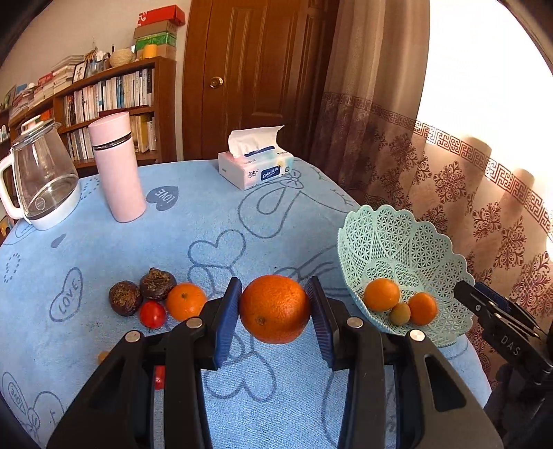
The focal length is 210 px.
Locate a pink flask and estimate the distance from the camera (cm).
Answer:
(117, 166), 22.2 cm

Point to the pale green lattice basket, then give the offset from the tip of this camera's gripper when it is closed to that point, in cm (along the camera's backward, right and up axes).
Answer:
(380,221), offset (-15.6, 15.7, 4.4)

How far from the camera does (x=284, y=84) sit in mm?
1001

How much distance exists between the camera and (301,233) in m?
0.301

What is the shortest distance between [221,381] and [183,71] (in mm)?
1323

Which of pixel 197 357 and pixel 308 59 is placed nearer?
pixel 197 357

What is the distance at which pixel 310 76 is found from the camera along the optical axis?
0.977m

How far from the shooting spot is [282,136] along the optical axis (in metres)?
1.191

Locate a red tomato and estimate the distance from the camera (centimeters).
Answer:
[152,313], 16.0 centimeters

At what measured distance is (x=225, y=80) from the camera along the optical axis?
94.7 centimetres

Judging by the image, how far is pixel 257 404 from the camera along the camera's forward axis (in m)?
0.130

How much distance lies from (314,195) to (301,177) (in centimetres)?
7.0

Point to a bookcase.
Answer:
(114, 93)

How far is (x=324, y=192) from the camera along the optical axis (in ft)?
1.301

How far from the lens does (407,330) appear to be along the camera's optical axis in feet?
0.599

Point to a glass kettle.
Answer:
(41,183)

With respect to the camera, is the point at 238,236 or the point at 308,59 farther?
the point at 308,59

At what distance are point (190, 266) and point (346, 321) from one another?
0.201 m

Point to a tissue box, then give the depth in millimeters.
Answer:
[255,166], 362 millimeters

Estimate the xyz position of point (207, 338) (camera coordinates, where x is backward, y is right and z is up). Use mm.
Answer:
(-71, -25, -42)

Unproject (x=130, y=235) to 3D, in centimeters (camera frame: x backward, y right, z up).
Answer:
(-25.3, -20.5, -1.1)

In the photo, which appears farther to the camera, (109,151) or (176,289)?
(109,151)

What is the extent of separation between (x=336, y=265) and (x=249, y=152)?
0.255m
